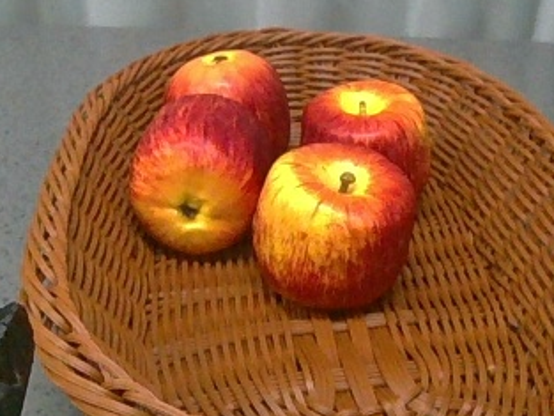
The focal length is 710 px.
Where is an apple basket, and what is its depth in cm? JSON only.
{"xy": [484, 388], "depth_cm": 27.1}
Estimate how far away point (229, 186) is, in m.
0.315
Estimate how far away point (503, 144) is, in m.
0.368
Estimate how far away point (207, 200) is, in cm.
31.7
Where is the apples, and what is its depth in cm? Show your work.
Pixel: (337, 225)
Endpoints: (313, 306), (353, 143)
Size in the image = sqrt((353 - 313)**2 + (306 - 143)**2) = 168 px
Actual size ~ 7.2 cm
Distance = focal length * actual size / size in the image = 710 * 7.2 / 168 = 30.4 cm
